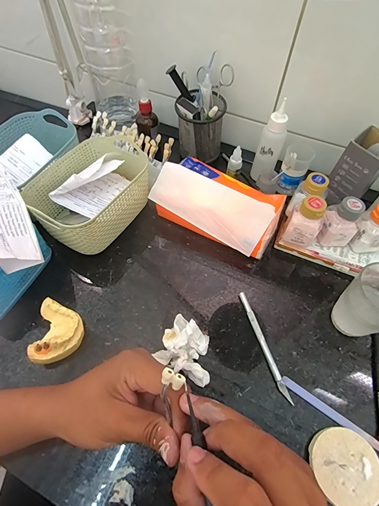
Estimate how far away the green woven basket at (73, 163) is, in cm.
43.0
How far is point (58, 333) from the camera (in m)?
0.329
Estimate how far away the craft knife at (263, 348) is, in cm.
35.4
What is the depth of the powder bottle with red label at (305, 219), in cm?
39.1
